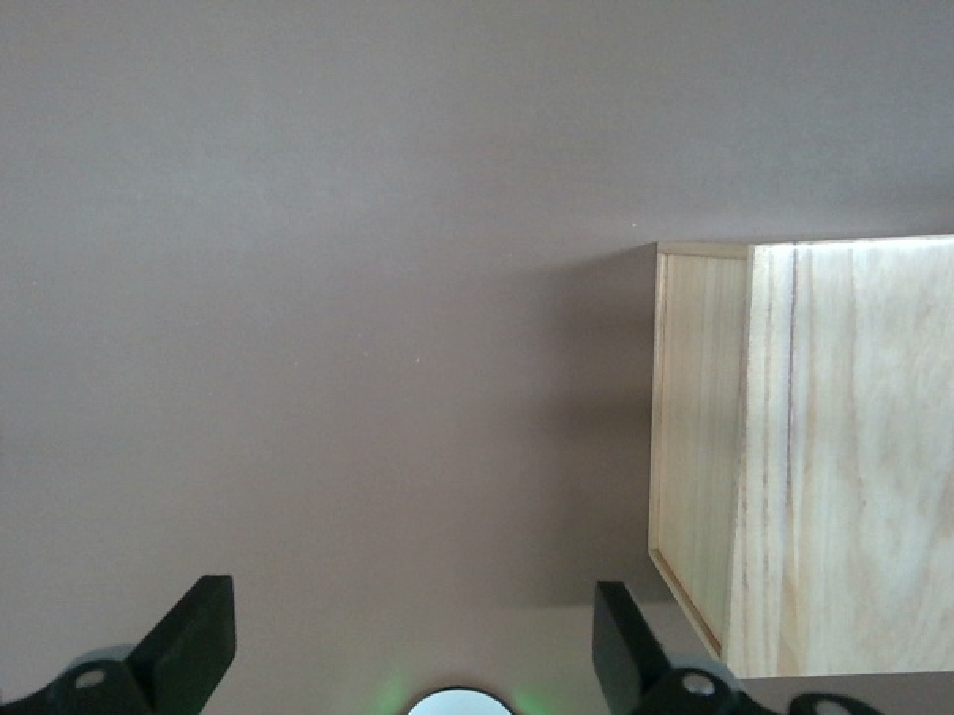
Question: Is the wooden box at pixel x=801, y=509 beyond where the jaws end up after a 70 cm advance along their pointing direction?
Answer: no

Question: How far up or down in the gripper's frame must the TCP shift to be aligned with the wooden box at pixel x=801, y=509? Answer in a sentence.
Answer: Move 5.5 cm down.

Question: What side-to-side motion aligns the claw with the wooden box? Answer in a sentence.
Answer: My estimate is 26.9 cm to the right.

